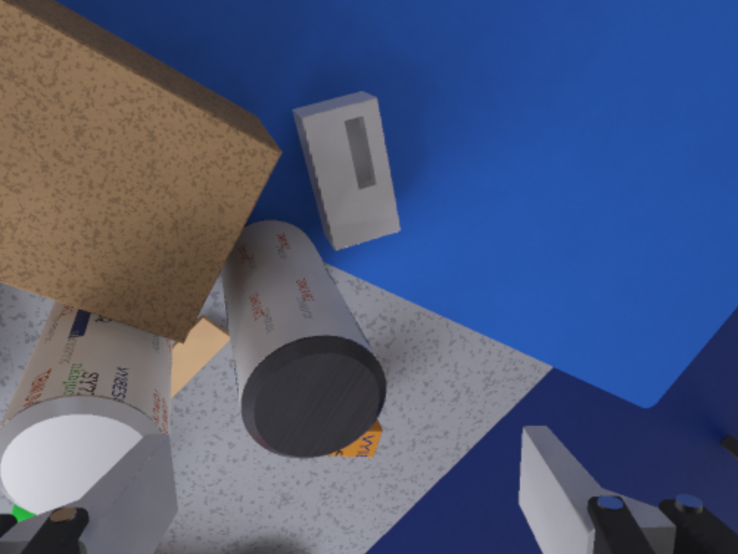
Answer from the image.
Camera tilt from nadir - 29 deg
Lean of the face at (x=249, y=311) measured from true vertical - 0 deg
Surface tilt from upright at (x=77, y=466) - 90 deg
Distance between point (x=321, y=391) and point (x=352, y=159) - 14 centimeters
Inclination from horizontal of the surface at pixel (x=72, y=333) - 90 deg
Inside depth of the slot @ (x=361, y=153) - 1 centimeter
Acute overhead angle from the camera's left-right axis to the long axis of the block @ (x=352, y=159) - 78 deg
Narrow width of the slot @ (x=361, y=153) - 1 centimeter
